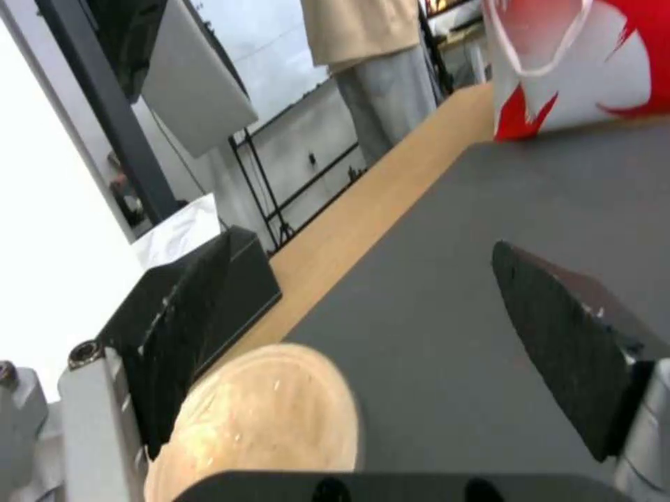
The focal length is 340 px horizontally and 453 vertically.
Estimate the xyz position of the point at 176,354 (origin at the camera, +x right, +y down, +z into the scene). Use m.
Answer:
(-0.043, 0.021, 0.091)

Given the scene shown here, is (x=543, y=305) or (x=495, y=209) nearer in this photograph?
(x=543, y=305)

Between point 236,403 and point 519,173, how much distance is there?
1.443ft

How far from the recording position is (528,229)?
0.394m

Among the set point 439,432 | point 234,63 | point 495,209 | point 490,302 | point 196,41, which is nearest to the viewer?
point 439,432

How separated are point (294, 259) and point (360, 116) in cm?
77.0

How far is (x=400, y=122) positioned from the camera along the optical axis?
1152mm

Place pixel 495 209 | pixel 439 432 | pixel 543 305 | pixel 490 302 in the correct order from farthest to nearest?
pixel 495 209 > pixel 490 302 > pixel 439 432 > pixel 543 305

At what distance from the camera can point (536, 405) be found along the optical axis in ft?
0.827

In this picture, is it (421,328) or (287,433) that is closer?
(287,433)

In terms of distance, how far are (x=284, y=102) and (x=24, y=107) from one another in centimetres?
241.3

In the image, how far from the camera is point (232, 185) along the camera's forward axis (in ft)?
9.122

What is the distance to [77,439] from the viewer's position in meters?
0.060

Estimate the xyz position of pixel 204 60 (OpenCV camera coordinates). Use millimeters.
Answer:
(-572, -628, 1461)

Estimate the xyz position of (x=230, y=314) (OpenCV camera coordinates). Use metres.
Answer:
(-0.159, 0.069, 0.513)

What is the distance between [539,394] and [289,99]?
279.1cm

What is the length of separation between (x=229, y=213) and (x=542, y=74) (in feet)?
8.673

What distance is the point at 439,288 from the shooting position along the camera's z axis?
39.3 centimetres

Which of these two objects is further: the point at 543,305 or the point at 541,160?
the point at 541,160

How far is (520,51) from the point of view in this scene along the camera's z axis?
0.456 m

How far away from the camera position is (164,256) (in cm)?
50.3

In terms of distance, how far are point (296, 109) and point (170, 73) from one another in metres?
1.546

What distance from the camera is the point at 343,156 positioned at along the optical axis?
3.062 metres
